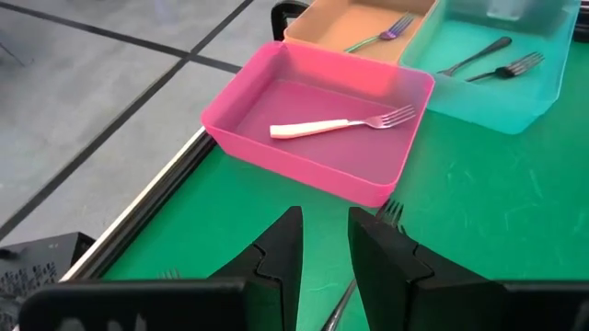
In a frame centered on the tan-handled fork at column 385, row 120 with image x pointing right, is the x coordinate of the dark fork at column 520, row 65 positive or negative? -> positive
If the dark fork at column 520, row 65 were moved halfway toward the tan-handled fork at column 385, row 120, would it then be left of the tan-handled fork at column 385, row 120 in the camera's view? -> no
